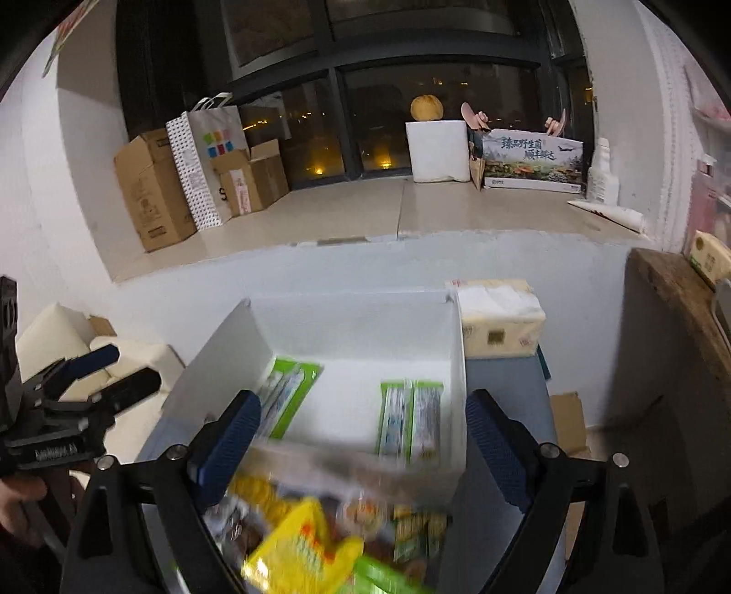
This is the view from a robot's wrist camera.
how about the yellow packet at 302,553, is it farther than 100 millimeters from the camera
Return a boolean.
True
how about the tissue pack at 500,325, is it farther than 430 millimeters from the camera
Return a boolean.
False
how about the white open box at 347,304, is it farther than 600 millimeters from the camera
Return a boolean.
False
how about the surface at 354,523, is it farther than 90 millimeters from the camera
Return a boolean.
True
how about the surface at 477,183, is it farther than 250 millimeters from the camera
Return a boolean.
True
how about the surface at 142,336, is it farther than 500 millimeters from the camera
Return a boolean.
True
